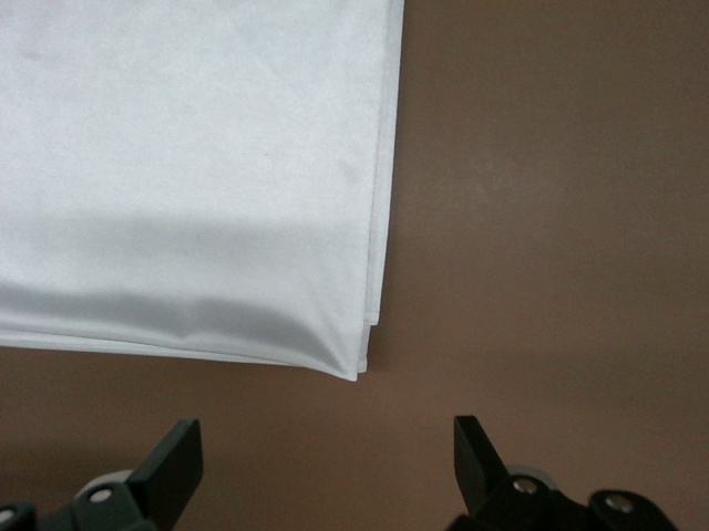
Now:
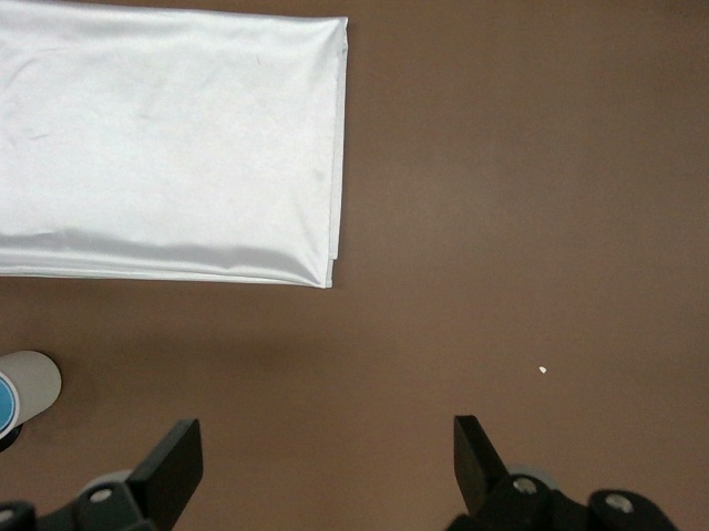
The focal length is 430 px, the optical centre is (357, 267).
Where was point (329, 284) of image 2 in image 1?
[362, 368]
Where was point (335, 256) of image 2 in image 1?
[374, 318]
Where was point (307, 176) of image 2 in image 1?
[328, 173]
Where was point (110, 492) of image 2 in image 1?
on the gripper
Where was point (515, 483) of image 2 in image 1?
on the gripper
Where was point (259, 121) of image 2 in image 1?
[243, 68]
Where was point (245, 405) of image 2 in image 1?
out of view
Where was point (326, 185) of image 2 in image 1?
[363, 190]
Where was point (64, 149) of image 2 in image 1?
out of view
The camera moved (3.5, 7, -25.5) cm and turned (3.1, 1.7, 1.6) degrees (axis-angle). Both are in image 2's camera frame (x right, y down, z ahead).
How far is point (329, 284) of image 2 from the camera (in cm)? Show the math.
Same point in image 1: (362, 368)
Lens distortion: small
With the camera's turn undone = (362, 368) rotated by (-3.1, -1.7, -1.6) degrees = (352, 393)
Parallax in y = 393 - 284 = 109 px
Pixels from centre = 393 - 267 = 126 px
Depth = (focal length * move down - pixels from centre * move ahead) / parallax = (430 * 7 - 126 * (-25.5)) / 109 = (3010 - (-3213)) / 109 = 6223 / 109 = 57.1 cm
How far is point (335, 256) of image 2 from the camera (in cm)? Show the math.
Same point in image 1: (374, 318)
Lens distortion: small
With the camera's turn undone = (374, 318) rotated by (-3.1, -1.7, -1.6) degrees = (363, 341)
Parallax in y = 341 - 256 = 85 px
Pixels from centre = 341 - 267 = 74 px
Depth = (focal length * move down - pixels from centre * move ahead) / parallax = (430 * 7 - 74 * (-25.5)) / 85 = (3010 - (-1887)) / 85 = 4897 / 85 = 57.6 cm
